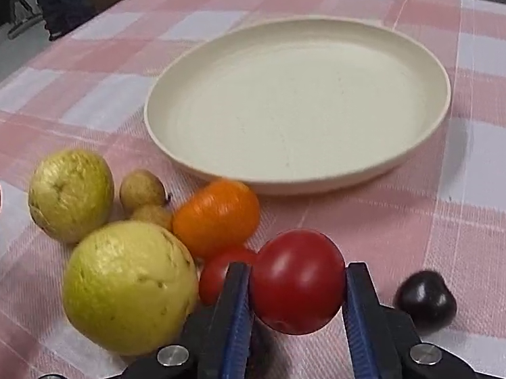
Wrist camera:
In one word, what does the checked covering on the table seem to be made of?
Fabric
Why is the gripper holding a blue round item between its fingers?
The round item between the gripper's fingers is red, not blue.
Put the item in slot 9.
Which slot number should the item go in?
The item should go in slot 9.
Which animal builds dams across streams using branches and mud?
The beaver builds dams from branches and mud.
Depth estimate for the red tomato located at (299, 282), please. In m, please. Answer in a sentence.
The red tomato located at (299, 282) sits about 0.101 metres away.
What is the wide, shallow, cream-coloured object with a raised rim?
It is a plate.
